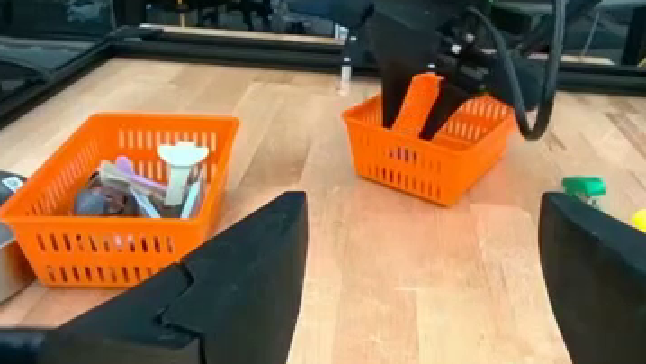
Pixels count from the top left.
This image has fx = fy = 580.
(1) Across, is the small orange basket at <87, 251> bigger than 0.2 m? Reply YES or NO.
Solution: NO
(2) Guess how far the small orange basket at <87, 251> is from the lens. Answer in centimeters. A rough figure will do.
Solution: Maybe 33 cm.
